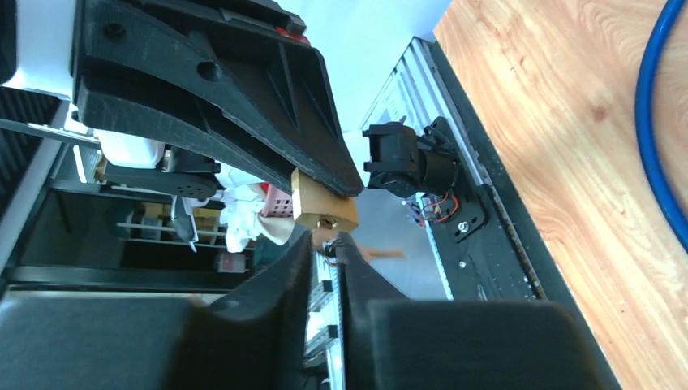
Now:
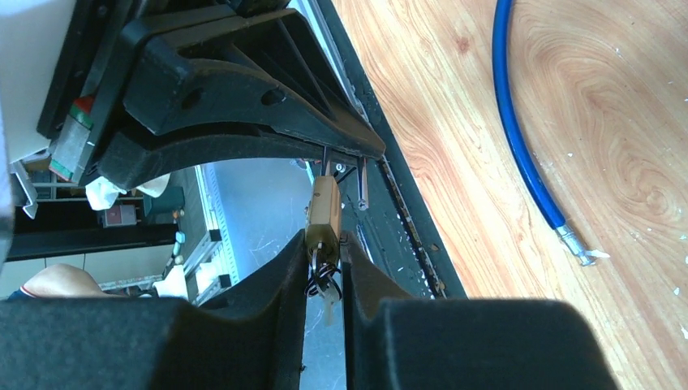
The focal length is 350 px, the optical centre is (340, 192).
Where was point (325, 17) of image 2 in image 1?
[449, 91]
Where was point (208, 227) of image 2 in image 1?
[319, 278]
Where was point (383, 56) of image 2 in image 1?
[510, 125]
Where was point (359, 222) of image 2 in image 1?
[481, 282]
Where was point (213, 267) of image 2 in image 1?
[322, 317]
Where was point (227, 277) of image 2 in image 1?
[335, 327]
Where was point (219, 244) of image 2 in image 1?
[330, 294]
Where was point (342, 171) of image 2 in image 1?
[464, 231]
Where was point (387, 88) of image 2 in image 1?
[514, 154]
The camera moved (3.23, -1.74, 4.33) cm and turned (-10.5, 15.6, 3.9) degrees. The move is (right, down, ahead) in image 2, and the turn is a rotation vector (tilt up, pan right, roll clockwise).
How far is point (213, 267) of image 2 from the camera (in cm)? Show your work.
Same point in image 1: (322, 317)
Lens distortion: small
Without the rotation = (322, 317) rotated by (10.5, -15.6, -3.9) degrees = (232, 257)
Disparity in x = 232 − 213 = 19 px
Pixels from centre = 232 − 340 = -108 px
Depth = (focal length × move right − pixels from centre × move ahead) ÷ disparity = (350 × 3.23 − (-108) × 4.33) ÷ 19 = (1130.5 − (-467.64)) ÷ 19 = 1598.14 ÷ 19 = 84.1 cm
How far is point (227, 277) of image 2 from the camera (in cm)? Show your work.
Same point in image 1: (335, 327)
Lens distortion: small
Without the rotation = (335, 327) rotated by (10.5, -15.6, -3.9) degrees = (247, 264)
Disparity in x = 247 − 227 = 20 px
Pixels from centre = 247 − 340 = -93 px
Depth = (focal length × move right − pixels from centre × move ahead) ÷ disparity = (350 × 3.23 − (-93) × 4.33) ÷ 20 = (1130.5 − (-402.69)) ÷ 20 = 1533.19 ÷ 20 = 76.7 cm
